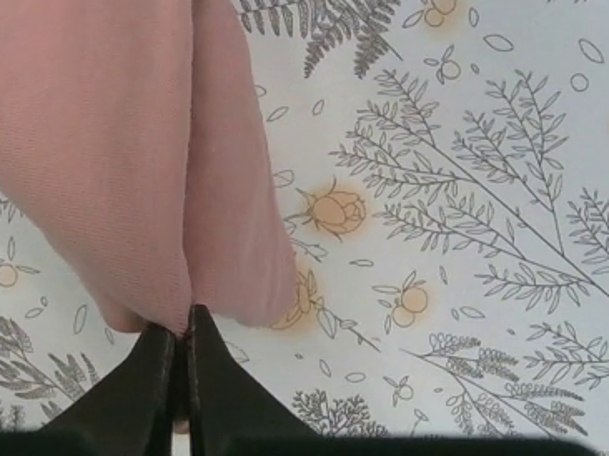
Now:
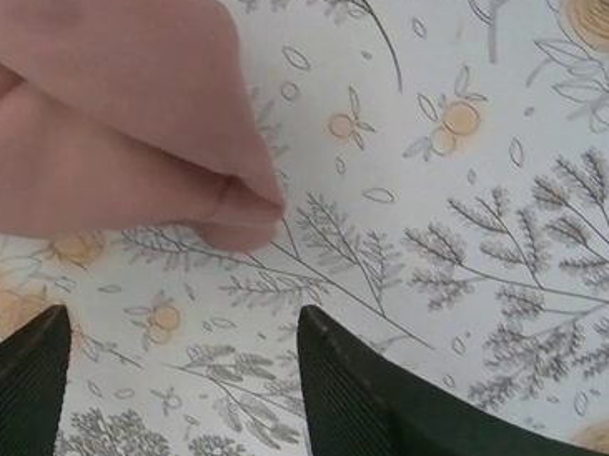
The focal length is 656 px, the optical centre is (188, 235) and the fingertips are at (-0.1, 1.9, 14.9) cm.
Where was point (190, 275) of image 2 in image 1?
[447, 258]
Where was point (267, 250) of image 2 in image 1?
[531, 241]
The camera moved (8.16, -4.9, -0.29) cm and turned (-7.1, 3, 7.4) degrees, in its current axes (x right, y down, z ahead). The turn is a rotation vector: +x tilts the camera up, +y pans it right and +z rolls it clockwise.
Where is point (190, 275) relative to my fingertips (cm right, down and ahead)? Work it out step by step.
In image 1: (447, 258)
Lens distortion: small
Corrected for the turn = (447, 258) rotated by (7.1, -3, -7.4) degrees = (405, 146)
Disparity in x = 405 - 190 = 215 px
Pixels from centre = 405 - 188 = 217 px
Depth = (focal length * move right - pixels from centre * move ahead) / disparity = (656 * 8.16 - 217 * (-0.29)) / 215 = (5352.96 - (-62.93)) / 215 = 5415.89 / 215 = 25.2 cm
Right of the camera = (x - centre x) * depth / focal length = (190 - 188) * 25.2 / 656 = 0.1 cm
Down from the camera = (y - centre y) * depth / focal length = (275 - 235) * 25.2 / 656 = 1.5 cm
Offset = (right, down, depth) - fingertips = (0.1, 1.5, 25.2) - (-0.1, 1.9, 14.9) = (0.2, -0.4, 10.3) cm
If I closed now, would that point be between the fingertips? no
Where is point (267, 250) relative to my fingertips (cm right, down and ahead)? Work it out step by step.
In image 1: (531, 241)
Lens distortion: small
Corrected for the turn = (531, 241) rotated by (7.1, -3, -7.4) degrees = (485, 119)
Disparity in x = 485 - 267 = 218 px
Pixels from centre = 485 - 188 = 297 px
Depth = (focal length * move right - pixels from centre * move ahead) / disparity = (656 * 8.16 - 297 * (-0.29)) / 218 = (5352.96 - (-86.13)) / 218 = 5439.09 / 218 = 24.9 cm
Right of the camera = (x - centre x) * depth / focal length = (267 - 188) * 24.9 / 656 = 3.0 cm
Down from the camera = (y - centre y) * depth / focal length = (250 - 235) * 24.9 / 656 = 0.6 cm
Offset = (right, down, depth) - fingertips = (3.0, 0.6, 24.9) - (-0.1, 1.9, 14.9) = (3.1, -1.3, 10.0) cm
If I closed now, would that point be between the fingertips? no
